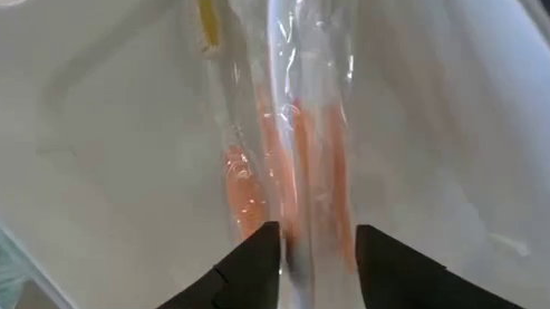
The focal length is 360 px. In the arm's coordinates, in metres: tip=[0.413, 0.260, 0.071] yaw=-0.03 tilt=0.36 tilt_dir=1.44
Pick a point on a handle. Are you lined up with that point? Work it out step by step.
Handle: at (315, 239)
Going straight down, the gripper lands at: (315, 233)
Gap right in the picture ≈ 0.000 m
Gap up in the picture ≈ -0.002 m
Picture right, in the arm's axes = (cos(yaw), sin(yaw)) = (cos(-0.03), sin(-0.03)) = (1.000, -0.030)
Picture up, in the arm's axes = (-sin(yaw), cos(yaw)) = (0.030, 1.000)
Move = gap right * picture right + gap up * picture up = 0.000 * (1.000, -0.030) + (-0.002) * (0.030, 1.000) = (0.000, -0.002) m
New position = tip + move = (0.413, 0.260) + (0.000, -0.002) = (0.413, 0.258) m
Length of the move = sqrt(0.000^2 + (-0.002)^2) = 0.002 m
Lined up (within 0.02 m)? 0.002 < 0.02, so yes
